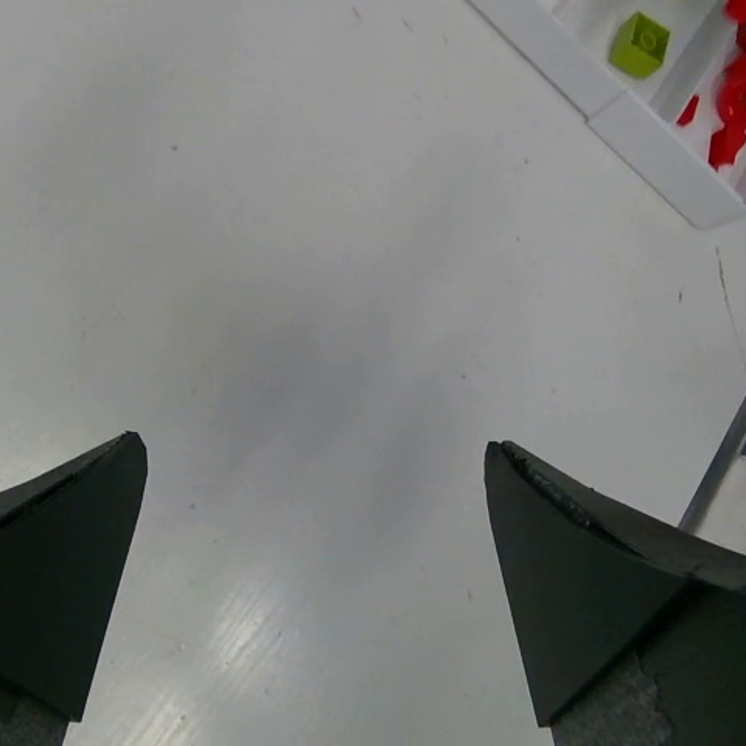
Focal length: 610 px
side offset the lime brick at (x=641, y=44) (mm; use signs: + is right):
219
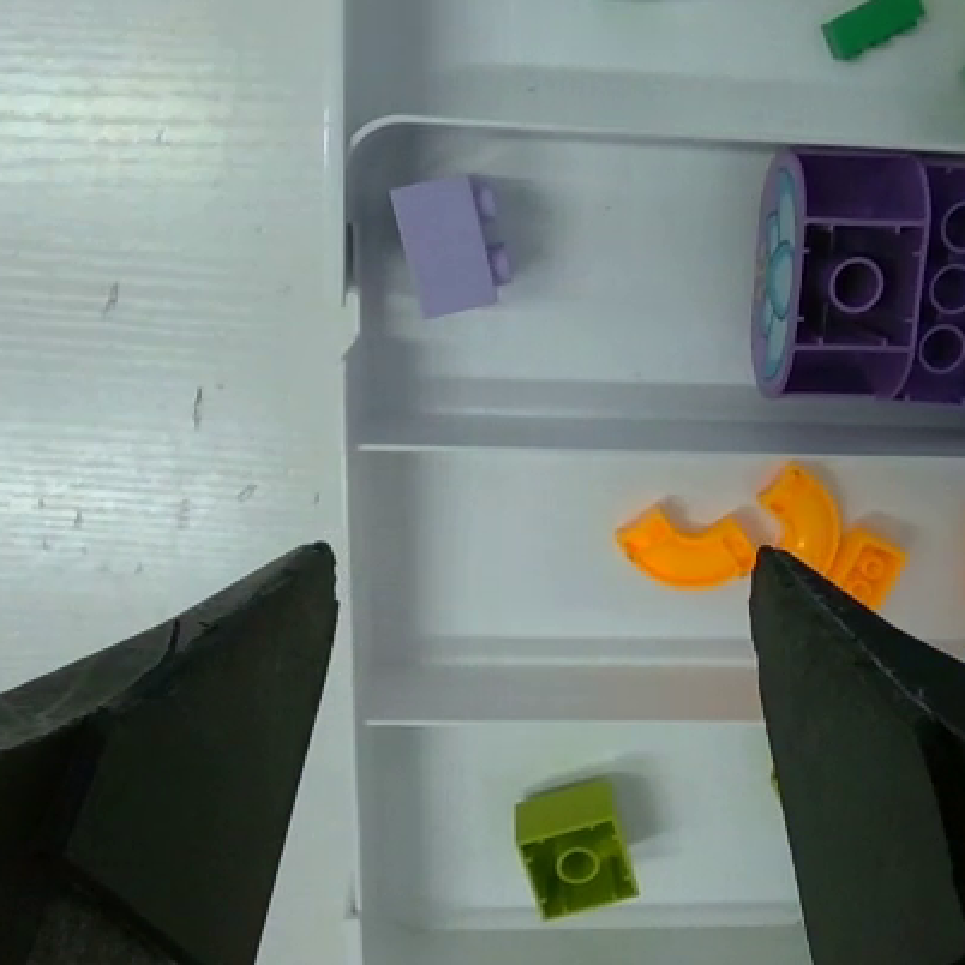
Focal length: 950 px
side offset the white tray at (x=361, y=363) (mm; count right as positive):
-52
